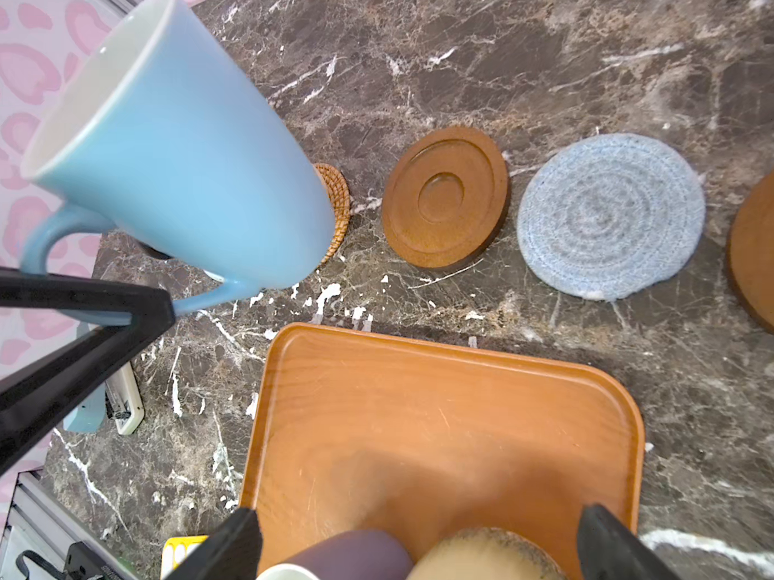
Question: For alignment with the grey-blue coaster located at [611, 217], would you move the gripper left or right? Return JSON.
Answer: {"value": "right"}

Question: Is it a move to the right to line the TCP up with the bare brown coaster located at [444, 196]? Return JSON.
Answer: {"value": true}

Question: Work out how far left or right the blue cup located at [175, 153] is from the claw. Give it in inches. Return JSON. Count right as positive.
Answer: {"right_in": -3}

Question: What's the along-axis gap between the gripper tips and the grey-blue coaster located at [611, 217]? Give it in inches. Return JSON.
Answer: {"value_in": 7}

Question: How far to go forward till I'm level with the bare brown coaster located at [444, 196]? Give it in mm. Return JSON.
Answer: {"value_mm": 246}

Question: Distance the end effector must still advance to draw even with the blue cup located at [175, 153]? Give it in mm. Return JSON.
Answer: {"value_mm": 73}

